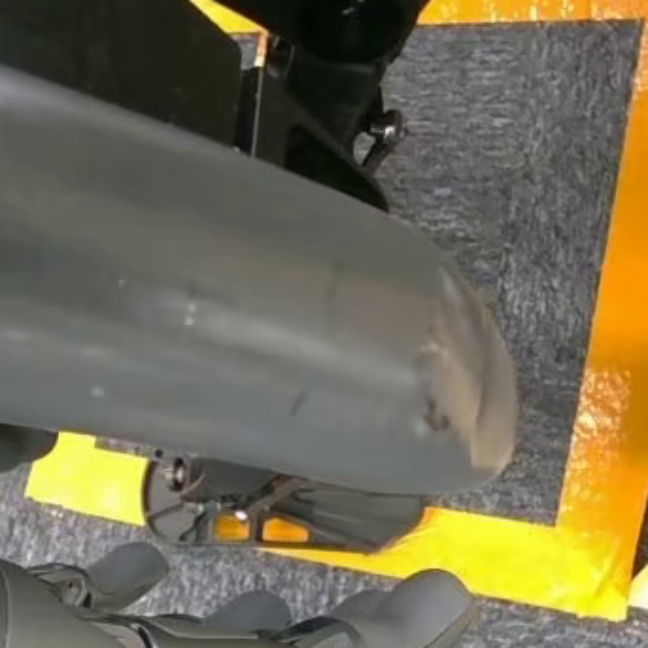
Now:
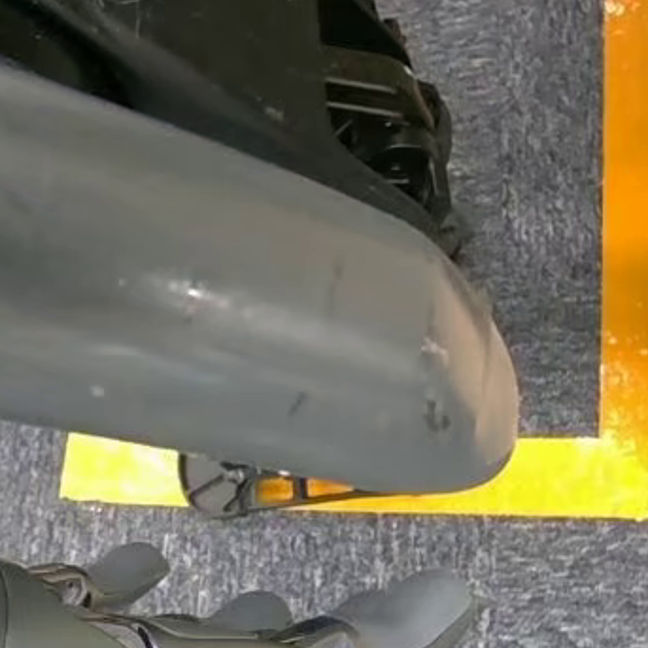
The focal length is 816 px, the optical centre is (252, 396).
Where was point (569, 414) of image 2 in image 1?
[530, 498]
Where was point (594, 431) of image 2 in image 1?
[551, 519]
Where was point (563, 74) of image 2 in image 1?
[582, 149]
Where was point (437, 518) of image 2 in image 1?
[385, 580]
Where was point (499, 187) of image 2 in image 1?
[499, 255]
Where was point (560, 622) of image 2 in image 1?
out of view
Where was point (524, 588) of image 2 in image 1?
out of view
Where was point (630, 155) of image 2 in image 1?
[633, 244]
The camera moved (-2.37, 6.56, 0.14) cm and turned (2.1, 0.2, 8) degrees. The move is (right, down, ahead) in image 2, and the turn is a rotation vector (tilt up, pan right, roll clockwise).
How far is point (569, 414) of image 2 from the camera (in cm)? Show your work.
Match in image 1: (530, 498)
Lens distortion: small
Without the rotation = (530, 498) rotated by (-2.1, -0.2, -8) degrees = (542, 489)
Disparity in y = 489 - 414 = 75 px
Pixels from centre = 489 - 396 = 93 px
Depth = (focal length · move down - pixels from centre · move ahead) / disparity = (816 · 6.56 - 93 · 0.14) / 75 = (5352.96 - 13.02) / 75 = 5339.94 / 75 = 71.2 cm
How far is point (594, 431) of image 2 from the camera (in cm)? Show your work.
Match in image 1: (551, 519)
Lens distortion: small
Without the rotation = (551, 519) rotated by (-2.1, -0.2, -8) degrees = (566, 507)
Disparity in y = 507 - 431 = 76 px
Pixels from centre = 507 - 396 = 111 px
Depth = (focal length · move down - pixels from centre · move ahead) / disparity = (816 · 6.56 - 111 · 0.14) / 76 = (5352.96 - 15.54) / 76 = 5337.42 / 76 = 70.2 cm
